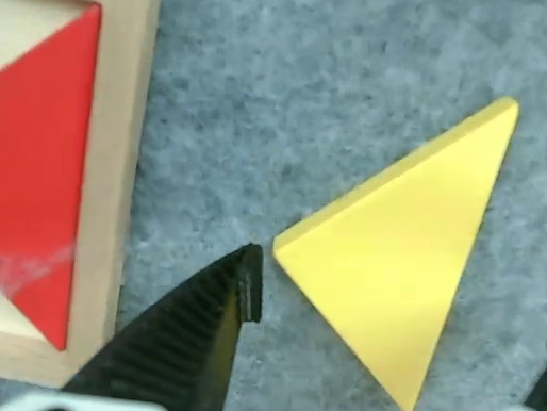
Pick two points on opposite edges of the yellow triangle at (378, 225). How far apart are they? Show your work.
Physical span ≈ 3.9 cm
Opposite edges: (324, 206), (467, 258)
Span in the image = √((467 - 324)² + (258 - 206)²) = 152 px
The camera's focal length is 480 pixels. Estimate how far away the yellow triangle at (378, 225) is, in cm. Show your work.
Distance from the camera = focal length × physical span / span in the image = 480 × 3.9 / 152 = 12.3 cm
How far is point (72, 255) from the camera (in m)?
0.124
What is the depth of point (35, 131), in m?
0.113
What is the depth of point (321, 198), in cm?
12.7
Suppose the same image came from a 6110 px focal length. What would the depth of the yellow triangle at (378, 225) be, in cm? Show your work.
Distance from the camera = focal length × physical span / span in the image = 6110 × 3.9 / 152 = 156.8 cm
